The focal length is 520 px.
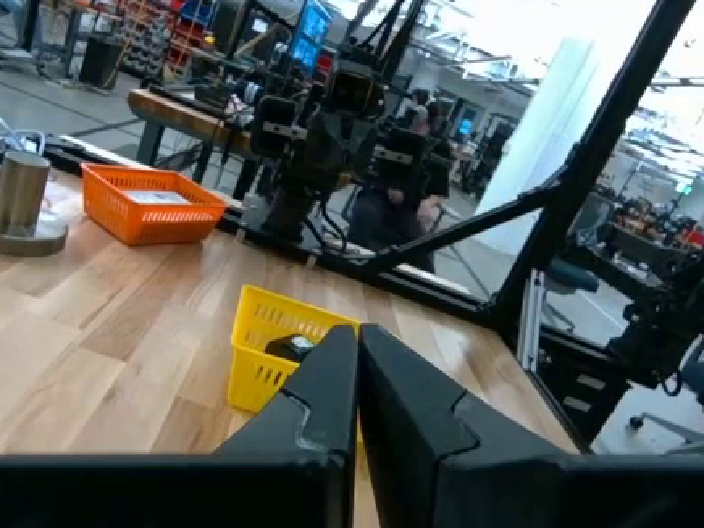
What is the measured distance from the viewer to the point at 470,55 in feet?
14.55

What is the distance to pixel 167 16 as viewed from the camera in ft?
12.77

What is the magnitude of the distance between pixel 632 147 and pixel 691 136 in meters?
0.41

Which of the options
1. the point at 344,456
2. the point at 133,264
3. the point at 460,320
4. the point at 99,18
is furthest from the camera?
the point at 99,18

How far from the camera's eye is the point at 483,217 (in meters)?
0.79

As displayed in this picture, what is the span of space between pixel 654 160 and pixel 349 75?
175.68 inches

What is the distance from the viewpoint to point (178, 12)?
12.637 feet

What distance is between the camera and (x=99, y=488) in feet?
0.11

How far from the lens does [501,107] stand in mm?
4512

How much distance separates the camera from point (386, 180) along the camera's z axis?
59.8cm

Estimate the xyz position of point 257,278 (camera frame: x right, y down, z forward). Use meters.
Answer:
(-0.119, 0.018, 0.652)

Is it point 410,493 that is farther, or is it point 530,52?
point 530,52

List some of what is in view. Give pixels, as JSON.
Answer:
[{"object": "yellow basket", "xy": [275, 346]}]

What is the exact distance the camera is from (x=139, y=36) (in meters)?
4.11

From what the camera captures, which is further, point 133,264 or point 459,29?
point 459,29

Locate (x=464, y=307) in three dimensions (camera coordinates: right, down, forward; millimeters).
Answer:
(177, 69, 845)

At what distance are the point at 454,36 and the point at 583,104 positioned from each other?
3.890ft

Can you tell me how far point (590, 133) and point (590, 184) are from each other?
0.241 ft
